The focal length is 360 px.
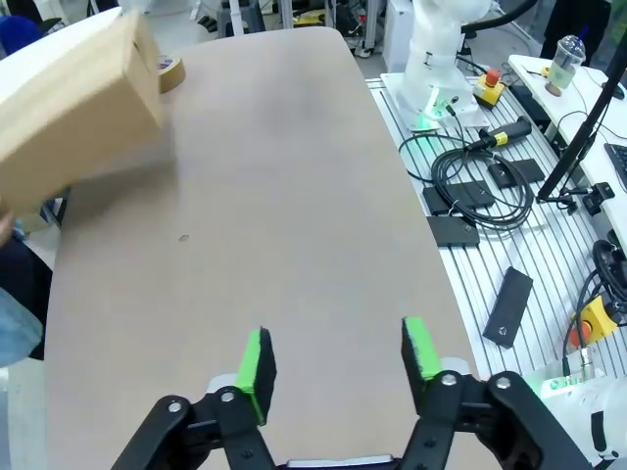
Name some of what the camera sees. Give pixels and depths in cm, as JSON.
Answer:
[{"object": "grated floor", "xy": [467, 284], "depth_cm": 61.1}]

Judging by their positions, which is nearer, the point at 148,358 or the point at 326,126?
the point at 148,358

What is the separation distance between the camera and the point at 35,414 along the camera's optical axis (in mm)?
1077

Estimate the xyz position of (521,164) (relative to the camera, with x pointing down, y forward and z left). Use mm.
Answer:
(-182, 736, -506)

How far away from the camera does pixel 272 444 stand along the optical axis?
1.169ft

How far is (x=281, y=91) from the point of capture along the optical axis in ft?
2.143

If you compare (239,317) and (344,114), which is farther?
(344,114)

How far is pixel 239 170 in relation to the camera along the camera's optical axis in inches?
21.70

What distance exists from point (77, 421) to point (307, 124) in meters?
0.592

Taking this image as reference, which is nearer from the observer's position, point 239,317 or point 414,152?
point 239,317

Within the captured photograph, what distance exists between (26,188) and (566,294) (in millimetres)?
976

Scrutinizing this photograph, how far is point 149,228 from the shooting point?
1.641ft

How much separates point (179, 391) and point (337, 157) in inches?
16.38

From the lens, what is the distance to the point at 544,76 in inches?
33.44

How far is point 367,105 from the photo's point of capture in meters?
0.630

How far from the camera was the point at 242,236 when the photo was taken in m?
0.492

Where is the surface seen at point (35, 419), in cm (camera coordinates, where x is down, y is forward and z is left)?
(79.2, 106.6, 121.3)

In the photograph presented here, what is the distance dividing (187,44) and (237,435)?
10.071ft
